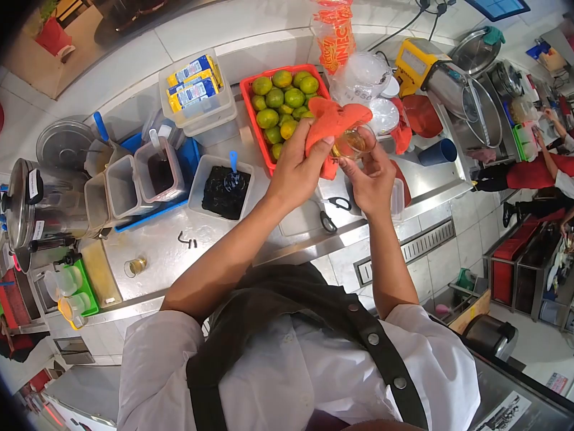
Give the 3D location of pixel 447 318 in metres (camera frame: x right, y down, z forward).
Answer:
(1.138, 0.746, 1.147)

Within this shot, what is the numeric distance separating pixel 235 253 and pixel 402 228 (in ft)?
4.880

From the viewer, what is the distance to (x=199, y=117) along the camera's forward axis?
424mm

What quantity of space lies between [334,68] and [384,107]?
0.176 metres

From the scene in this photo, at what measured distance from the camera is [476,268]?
152.7 centimetres

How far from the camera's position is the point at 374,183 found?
0.317m

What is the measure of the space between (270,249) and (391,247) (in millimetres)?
366

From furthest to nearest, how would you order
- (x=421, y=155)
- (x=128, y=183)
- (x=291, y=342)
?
1. (x=421, y=155)
2. (x=128, y=183)
3. (x=291, y=342)

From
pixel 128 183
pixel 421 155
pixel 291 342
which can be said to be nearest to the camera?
pixel 291 342

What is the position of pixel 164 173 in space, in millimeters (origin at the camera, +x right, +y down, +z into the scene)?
(-373, -124, 586)

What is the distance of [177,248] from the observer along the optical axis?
0.615 meters

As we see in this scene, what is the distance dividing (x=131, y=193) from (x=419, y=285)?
193.8cm

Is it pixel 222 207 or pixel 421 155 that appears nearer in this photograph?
pixel 222 207

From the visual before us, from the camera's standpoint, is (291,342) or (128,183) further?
(128,183)

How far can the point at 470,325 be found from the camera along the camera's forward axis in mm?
1017

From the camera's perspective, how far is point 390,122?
1.726 feet

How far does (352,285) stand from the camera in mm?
1450

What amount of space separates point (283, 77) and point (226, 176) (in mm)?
323

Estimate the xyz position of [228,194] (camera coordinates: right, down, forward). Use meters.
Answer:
(-0.154, -0.055, 0.566)

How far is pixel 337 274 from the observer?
1.463m

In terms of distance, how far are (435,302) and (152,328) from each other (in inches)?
79.82

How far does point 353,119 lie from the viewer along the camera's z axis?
269 mm

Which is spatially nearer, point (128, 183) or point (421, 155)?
point (128, 183)
